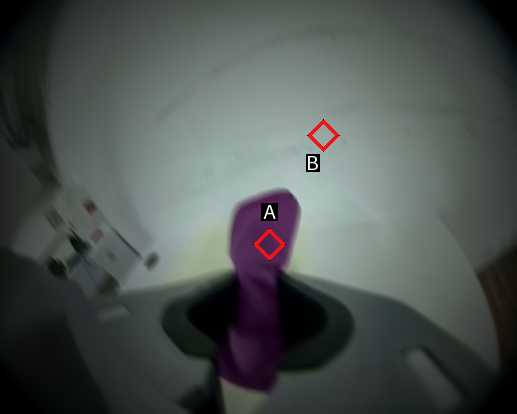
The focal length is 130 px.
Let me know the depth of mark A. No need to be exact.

10 centimeters

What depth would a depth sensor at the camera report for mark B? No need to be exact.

16 centimeters

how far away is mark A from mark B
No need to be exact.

16 centimeters

